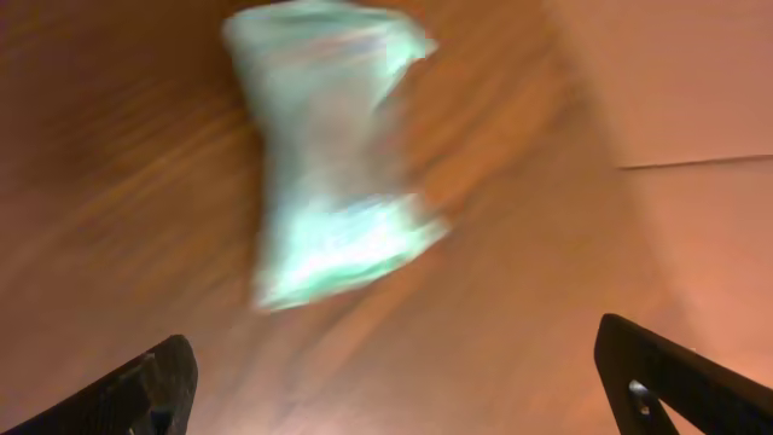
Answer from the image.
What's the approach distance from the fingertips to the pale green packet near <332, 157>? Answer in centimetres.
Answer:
11.0
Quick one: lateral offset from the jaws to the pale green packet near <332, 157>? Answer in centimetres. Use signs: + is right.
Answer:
-2.5
